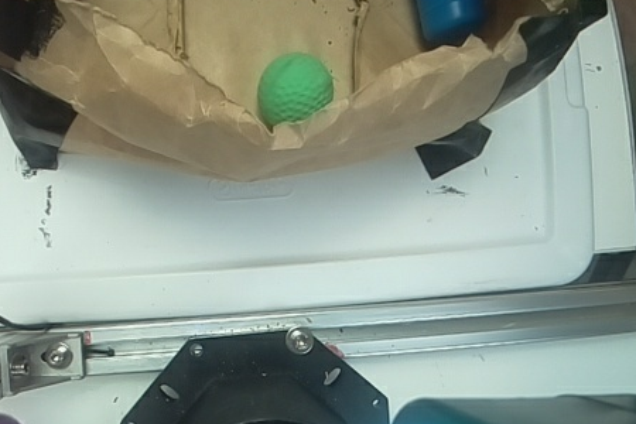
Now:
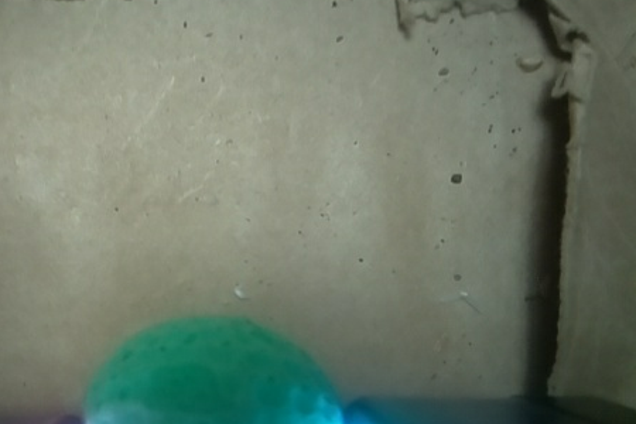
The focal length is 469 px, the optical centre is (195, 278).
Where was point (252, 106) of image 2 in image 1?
[271, 22]
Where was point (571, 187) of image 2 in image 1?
[361, 42]
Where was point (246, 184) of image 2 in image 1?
[270, 43]
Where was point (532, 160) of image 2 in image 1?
[351, 36]
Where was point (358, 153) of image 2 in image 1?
[300, 34]
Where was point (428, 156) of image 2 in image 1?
[320, 35]
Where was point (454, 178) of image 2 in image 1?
[327, 41]
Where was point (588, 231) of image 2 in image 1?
[366, 54]
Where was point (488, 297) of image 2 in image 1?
[336, 73]
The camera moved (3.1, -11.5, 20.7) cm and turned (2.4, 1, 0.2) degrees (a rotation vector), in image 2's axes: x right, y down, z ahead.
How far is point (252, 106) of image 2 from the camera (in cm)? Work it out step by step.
In image 1: (271, 22)
Lens distortion: too large to triangulate
Depth by eye ≈ 7.7 cm
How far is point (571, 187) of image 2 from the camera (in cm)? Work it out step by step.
In image 1: (361, 42)
Lens distortion: too large to triangulate
Depth by eye ≈ 7.3 cm
